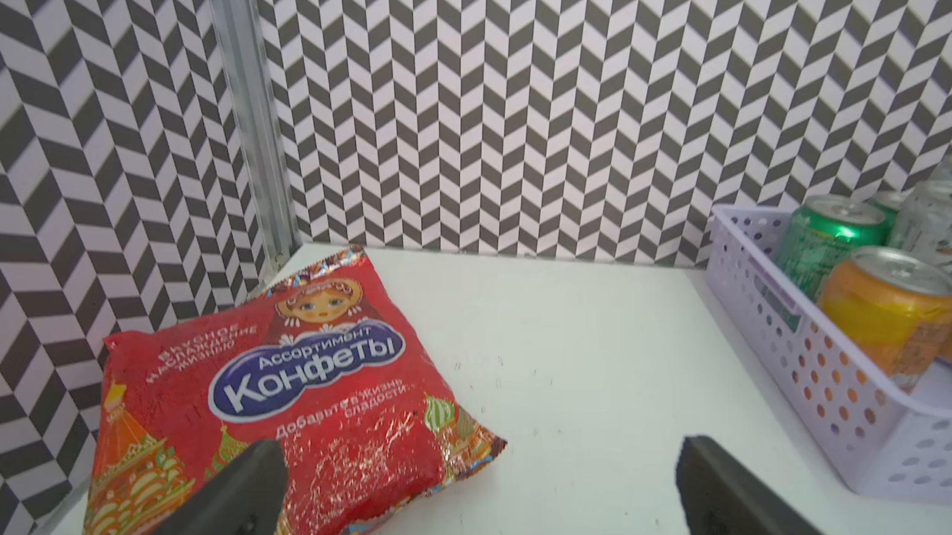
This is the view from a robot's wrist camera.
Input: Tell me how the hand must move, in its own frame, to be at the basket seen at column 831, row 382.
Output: right: 25.5 cm; down: 13.7 cm; forward: 14.4 cm
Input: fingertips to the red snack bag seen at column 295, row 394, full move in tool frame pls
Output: left: 10.9 cm; down: 13.2 cm; forward: 12.8 cm
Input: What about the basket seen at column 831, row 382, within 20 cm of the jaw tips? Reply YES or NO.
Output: NO
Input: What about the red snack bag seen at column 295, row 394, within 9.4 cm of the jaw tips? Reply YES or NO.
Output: NO
